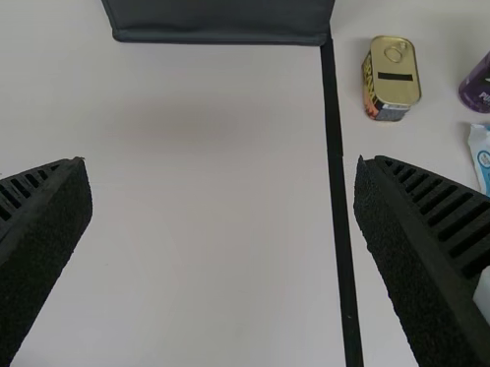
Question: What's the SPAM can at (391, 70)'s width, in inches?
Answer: Around 2.5 inches, I'd say.

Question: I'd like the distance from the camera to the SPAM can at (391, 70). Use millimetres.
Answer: 470 millimetres, roughly.

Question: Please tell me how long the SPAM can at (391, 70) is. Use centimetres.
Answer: I'd say 10.8 centimetres.

